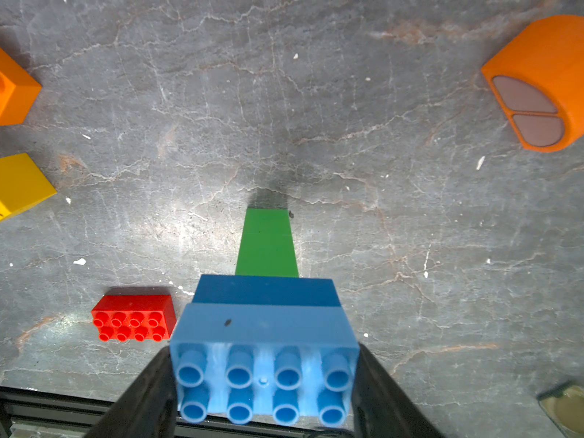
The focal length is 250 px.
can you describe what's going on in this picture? a dark gripper is at the bottom of the view, with blue toy brick pieces between its fingers and a green piece just beyond them. more toy bricks in red, yellow and orange are spread around on a grey, marble-looking surface. there's also a black rail-like thing along the bottom left.
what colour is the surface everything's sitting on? grey with pale, crack-like veins
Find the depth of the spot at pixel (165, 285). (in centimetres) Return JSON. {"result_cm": 20.9}
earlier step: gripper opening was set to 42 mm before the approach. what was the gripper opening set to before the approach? it was set to 42 mm.
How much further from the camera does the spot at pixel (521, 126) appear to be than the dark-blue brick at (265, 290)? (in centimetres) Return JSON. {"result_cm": 6.9}
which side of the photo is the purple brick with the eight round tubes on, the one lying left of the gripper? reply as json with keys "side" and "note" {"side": "left", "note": "the brick lying left of the gripper is red, not purple"}
